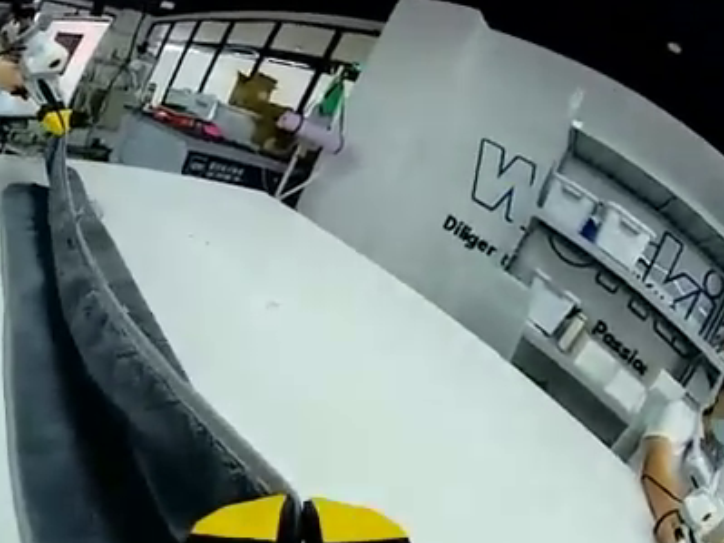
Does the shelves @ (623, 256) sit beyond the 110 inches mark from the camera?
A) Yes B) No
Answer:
B
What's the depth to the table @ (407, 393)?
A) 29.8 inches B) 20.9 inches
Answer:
B
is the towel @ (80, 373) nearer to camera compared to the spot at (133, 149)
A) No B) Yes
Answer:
B
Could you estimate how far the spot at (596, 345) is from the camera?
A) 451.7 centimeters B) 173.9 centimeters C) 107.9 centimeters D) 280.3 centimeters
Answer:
B
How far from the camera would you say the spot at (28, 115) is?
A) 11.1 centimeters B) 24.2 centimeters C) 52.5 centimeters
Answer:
C
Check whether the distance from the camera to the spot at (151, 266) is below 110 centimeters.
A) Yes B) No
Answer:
A
